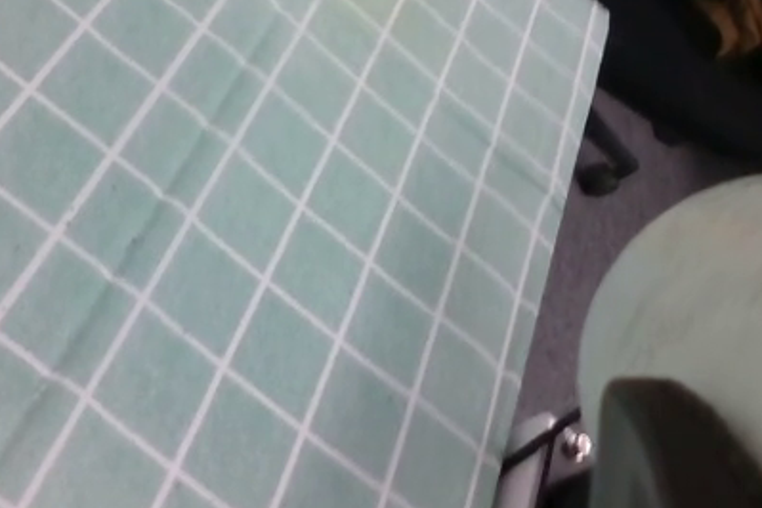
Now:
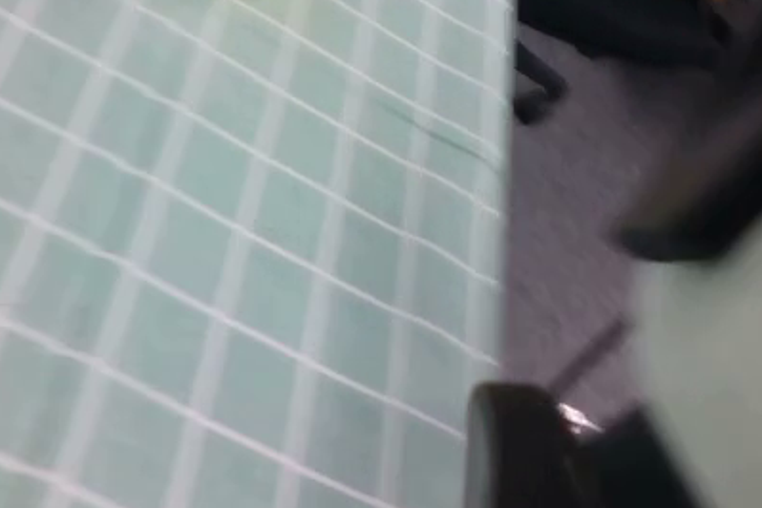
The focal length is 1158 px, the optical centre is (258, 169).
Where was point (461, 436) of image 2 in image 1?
on the gripper
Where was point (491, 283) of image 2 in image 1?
[533, 310]
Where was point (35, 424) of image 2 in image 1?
[75, 337]
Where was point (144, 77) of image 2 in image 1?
[236, 45]
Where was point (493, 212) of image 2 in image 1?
[547, 245]
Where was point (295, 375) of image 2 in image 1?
[325, 351]
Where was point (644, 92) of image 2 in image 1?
[715, 187]
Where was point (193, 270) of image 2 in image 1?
[248, 232]
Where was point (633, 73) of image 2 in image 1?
[707, 165]
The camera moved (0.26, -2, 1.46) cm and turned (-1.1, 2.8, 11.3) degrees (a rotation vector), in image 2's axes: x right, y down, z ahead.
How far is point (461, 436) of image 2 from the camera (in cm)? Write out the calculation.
Match in image 1: it moves with the camera, so can't triangulate
Depth ≈ 10.1 cm
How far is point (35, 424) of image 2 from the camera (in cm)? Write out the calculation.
Match in image 1: (75, 337)
Lens distortion: small
Without the rotation = (75, 337) rotated by (1.1, -2.8, -11.3) degrees = (52, 354)
Shift in y = 354 − 424 = -70 px
Pixels from centre = 354 − 169 = 185 px
Depth = (focal length × move down − pixels from centre × move ahead) ÷ shift = (1158 × (-2) − 185 × 1.46) ÷ (-70) = (-2316 − 270.1) ÷ (-70) = -2586.1 ÷ (-70) = 36.9 cm
